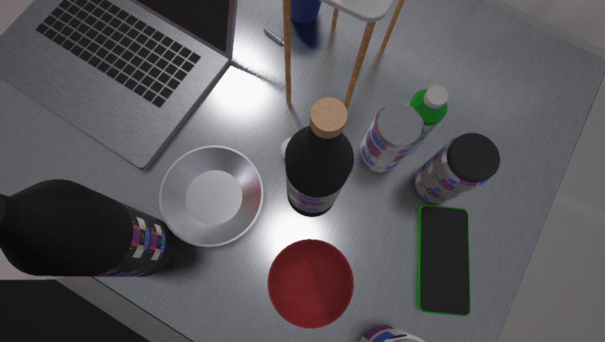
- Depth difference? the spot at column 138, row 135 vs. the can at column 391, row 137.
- 10.8 cm
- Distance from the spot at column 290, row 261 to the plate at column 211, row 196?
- 15.5 cm
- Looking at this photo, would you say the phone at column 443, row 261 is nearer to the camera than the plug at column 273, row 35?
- yes
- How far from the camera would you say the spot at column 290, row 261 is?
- 56.5 cm
